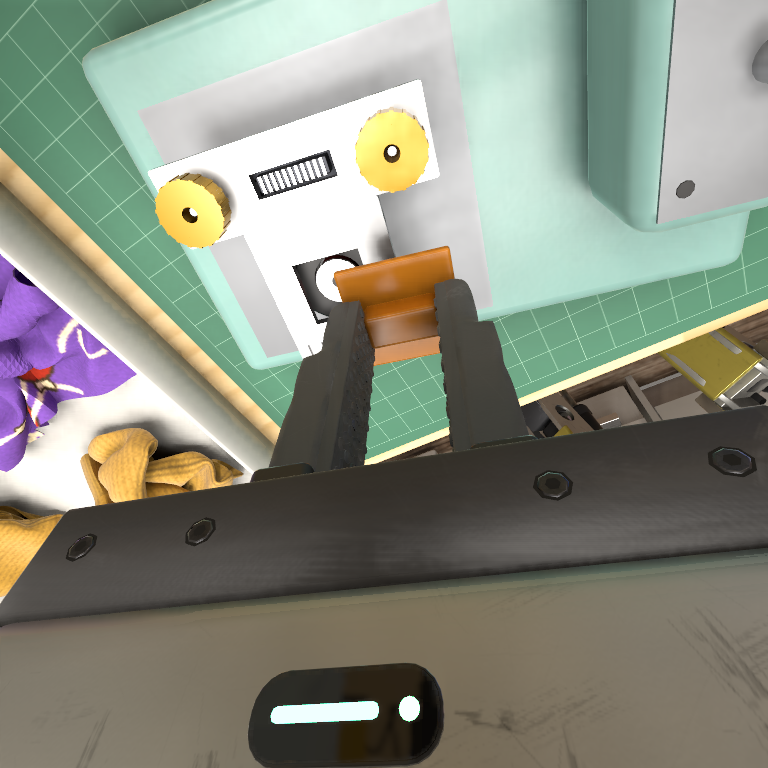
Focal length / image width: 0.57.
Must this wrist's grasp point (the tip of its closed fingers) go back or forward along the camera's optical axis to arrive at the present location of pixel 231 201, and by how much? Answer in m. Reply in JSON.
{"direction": "forward", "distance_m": 0.023}

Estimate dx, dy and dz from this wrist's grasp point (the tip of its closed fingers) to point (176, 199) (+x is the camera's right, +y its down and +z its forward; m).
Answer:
(-0.080, -0.043, 0.010)

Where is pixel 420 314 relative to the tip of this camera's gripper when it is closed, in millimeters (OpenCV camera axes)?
(5, 0, -9)

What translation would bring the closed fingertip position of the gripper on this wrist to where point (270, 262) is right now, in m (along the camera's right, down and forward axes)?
(-0.054, -0.028, 0.037)

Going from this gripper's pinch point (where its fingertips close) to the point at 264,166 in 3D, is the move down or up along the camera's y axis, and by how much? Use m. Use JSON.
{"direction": "up", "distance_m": 0.057}

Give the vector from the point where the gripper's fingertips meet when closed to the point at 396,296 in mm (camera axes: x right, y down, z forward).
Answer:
(-2, -7, -1)

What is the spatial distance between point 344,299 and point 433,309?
3.1 cm

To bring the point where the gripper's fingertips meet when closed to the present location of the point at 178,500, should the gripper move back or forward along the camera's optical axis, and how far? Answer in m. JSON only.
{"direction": "back", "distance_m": 0.077}

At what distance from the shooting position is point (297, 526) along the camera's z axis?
0.063m

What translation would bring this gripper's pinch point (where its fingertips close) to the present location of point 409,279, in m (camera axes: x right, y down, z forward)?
(0.002, -0.012, -0.005)

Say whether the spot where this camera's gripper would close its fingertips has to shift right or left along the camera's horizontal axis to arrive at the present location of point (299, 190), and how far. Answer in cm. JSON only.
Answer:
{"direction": "left", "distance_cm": 3.8}

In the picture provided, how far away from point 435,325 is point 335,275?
1.42 inches

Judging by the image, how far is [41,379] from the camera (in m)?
0.332

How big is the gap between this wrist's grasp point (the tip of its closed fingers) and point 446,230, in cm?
9.4

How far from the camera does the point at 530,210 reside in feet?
0.713

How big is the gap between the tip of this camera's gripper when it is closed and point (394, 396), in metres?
0.194

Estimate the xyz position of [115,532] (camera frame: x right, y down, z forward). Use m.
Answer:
(-0.042, 0.023, 0.071)

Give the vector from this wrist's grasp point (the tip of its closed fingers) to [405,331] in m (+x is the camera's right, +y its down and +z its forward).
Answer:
(0.001, 0.005, -0.005)

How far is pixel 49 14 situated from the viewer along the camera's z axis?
20.8cm

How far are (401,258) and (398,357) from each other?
3.7 cm
